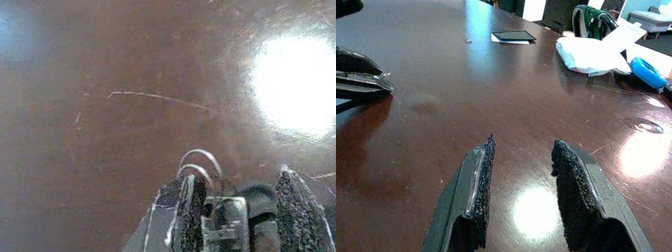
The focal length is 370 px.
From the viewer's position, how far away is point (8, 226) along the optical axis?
16.7 centimetres

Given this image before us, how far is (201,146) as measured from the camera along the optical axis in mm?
133

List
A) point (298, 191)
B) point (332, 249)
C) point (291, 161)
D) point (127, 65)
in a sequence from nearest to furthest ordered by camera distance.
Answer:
point (332, 249) < point (298, 191) < point (291, 161) < point (127, 65)

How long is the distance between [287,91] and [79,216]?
93 millimetres

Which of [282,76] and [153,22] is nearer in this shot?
[282,76]

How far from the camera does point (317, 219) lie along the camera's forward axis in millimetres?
77

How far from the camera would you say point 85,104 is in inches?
6.63

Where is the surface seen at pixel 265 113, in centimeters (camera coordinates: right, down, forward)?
(3.4, -0.4, 12.6)

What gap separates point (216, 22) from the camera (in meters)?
0.149

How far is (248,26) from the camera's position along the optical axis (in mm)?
142

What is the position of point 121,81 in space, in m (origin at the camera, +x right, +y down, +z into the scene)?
(-0.020, -0.019, 0.163)

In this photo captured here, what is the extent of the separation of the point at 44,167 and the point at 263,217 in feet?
0.332

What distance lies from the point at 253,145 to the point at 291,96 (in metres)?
0.021

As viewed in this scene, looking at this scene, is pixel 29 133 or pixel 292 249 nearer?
pixel 292 249

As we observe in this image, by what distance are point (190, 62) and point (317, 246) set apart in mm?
93

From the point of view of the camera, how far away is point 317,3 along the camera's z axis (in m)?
0.130

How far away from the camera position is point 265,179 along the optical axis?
11.8 centimetres

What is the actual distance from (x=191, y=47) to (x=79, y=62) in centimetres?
6.1

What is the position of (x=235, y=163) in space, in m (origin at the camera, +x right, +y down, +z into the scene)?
(0.023, 0.013, 0.125)

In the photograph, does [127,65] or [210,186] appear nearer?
[210,186]

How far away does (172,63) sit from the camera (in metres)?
0.152

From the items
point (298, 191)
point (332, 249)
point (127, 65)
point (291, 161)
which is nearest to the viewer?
point (332, 249)

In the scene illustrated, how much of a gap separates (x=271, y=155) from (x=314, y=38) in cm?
4.4
